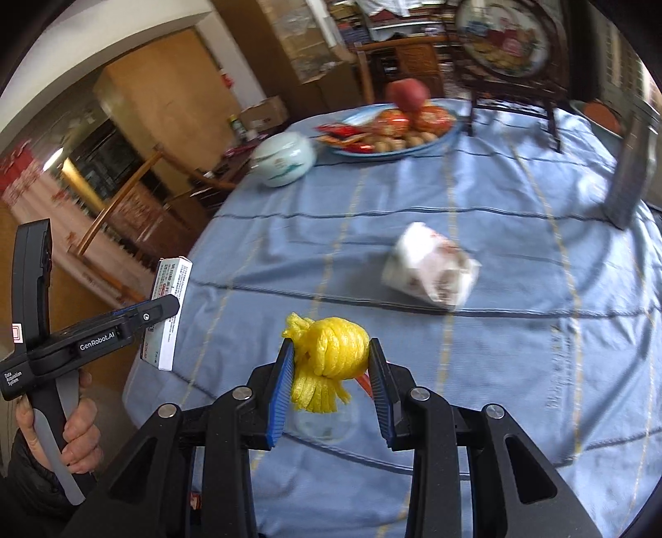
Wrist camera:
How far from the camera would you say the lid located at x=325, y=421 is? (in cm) 22.6 cm, roughly.
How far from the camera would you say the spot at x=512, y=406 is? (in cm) 17.0 cm, roughly.
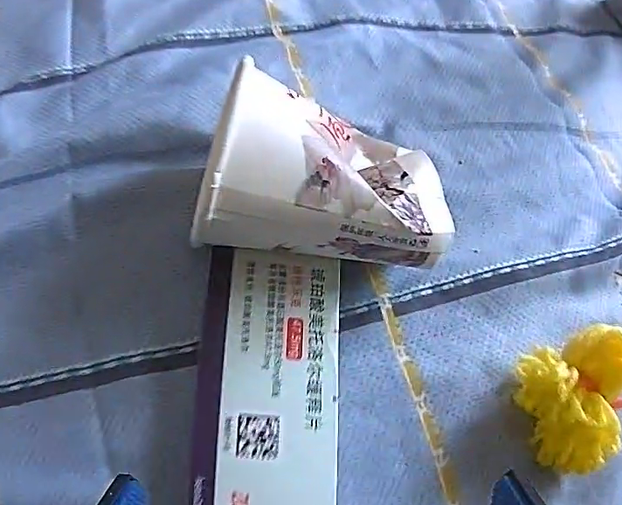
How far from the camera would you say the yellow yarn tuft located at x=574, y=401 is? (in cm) 16.5 cm, roughly.
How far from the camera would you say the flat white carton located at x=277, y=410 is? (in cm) 16.0 cm, roughly.
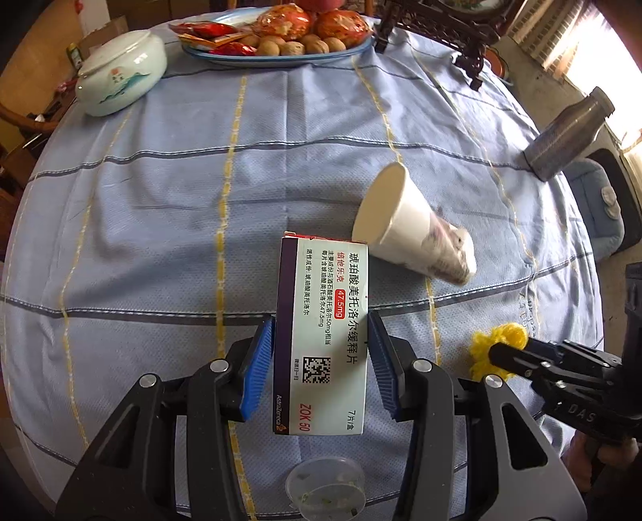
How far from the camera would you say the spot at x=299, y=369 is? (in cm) 10.6 cm, roughly.
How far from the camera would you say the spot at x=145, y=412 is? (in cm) 4.8 cm, roughly.
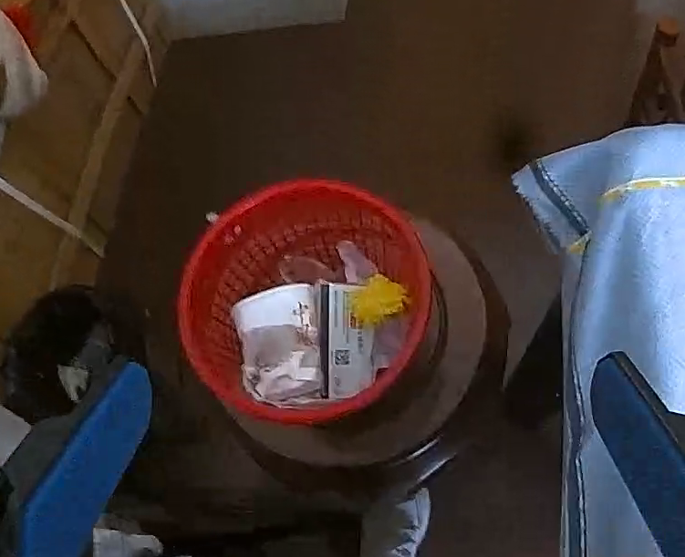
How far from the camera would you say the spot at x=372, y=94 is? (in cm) 124.1 cm, roughly.
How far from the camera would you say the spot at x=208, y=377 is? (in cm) 44.0 cm, roughly.
